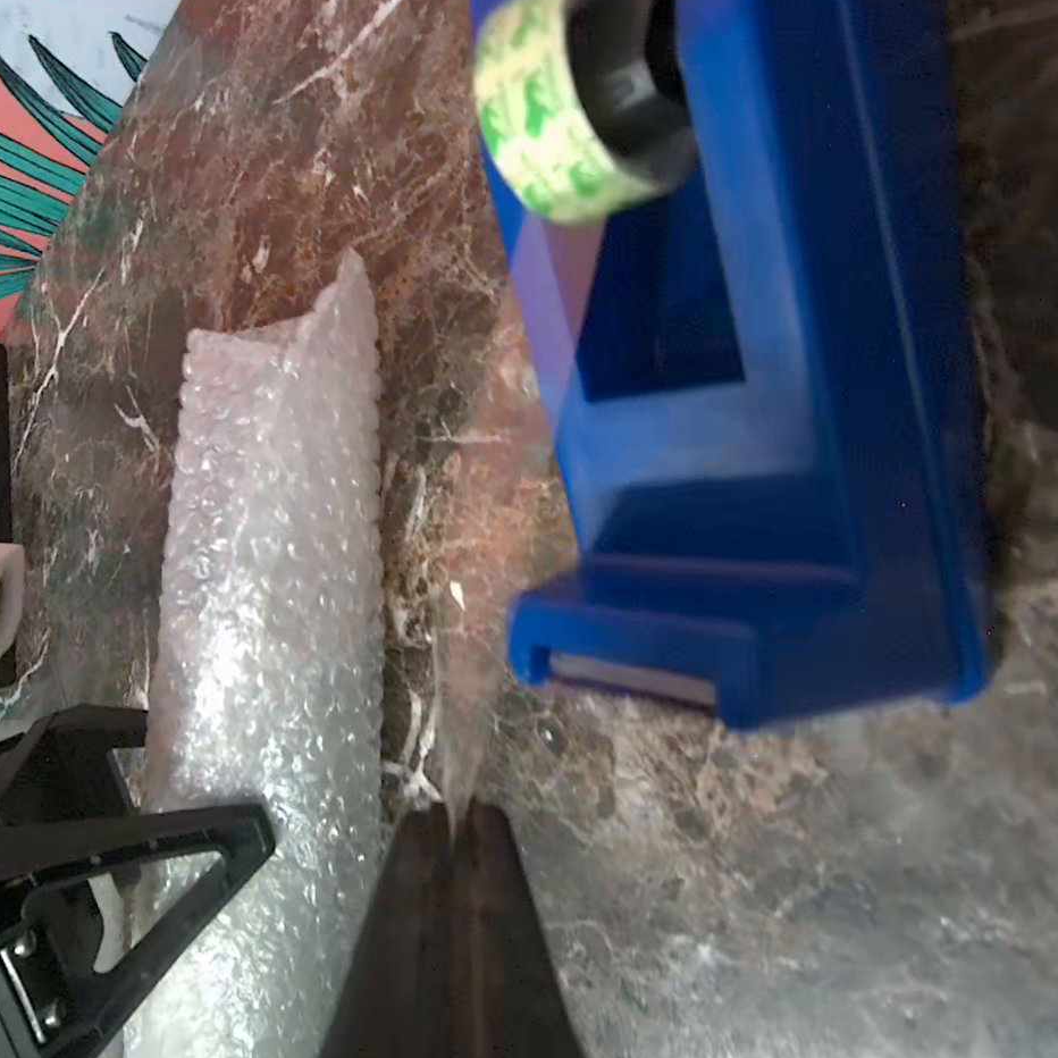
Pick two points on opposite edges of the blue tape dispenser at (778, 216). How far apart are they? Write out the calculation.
True size ~ 7.6 cm
Edges: (504, 233), (956, 205)
Size in the image = sqrt((956 - 504)**2 + (233 - 205)**2) = 453 px
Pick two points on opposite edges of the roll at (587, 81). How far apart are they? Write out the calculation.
True size ~ 2.6 cm
Edges: (476, 102), (654, 69)
Size in the image = sqrt((654 - 476)**2 + (102 - 69)**2) = 181 px
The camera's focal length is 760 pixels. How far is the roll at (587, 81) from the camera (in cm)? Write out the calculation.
Distance = focal length * true size / size in the image = 760 * 2.6 / 181 = 10.9 cm
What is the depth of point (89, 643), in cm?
48.8
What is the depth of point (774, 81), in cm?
9.9
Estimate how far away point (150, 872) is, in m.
0.242
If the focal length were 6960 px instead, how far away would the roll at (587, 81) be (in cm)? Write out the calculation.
Distance = focal length * true size / size in the image = 6960 * 2.6 / 181 = 100.0 cm
